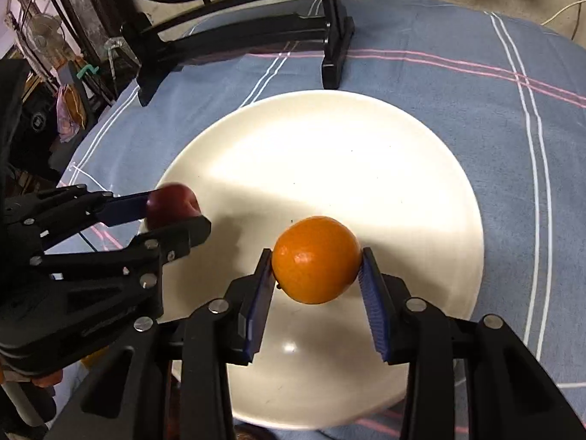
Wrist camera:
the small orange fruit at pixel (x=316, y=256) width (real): 4 cm
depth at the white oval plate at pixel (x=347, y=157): 21 cm
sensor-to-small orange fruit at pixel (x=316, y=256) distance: 10 cm
